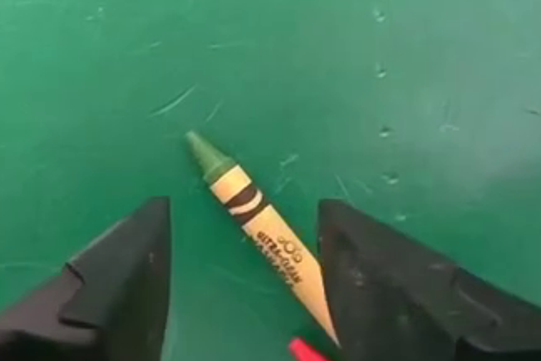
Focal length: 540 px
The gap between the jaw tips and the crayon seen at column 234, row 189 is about 1.4 cm.
